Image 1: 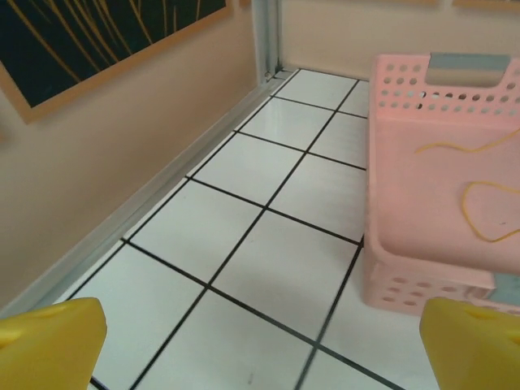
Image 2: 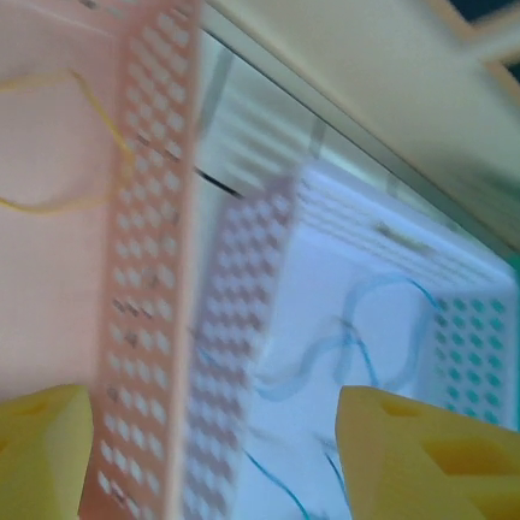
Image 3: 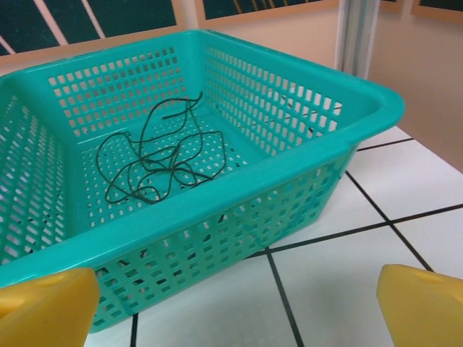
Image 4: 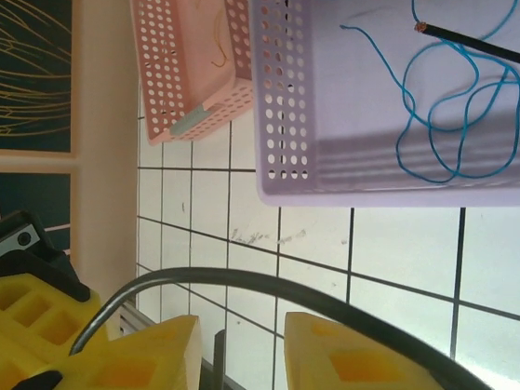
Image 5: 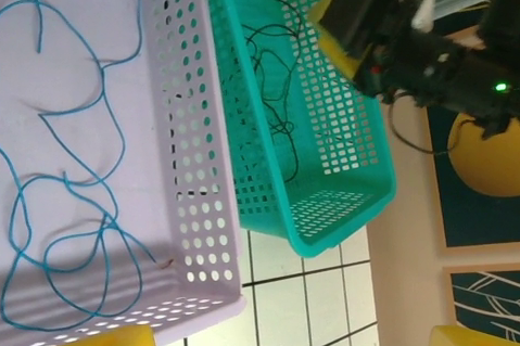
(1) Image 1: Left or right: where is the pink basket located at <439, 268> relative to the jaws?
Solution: That's right.
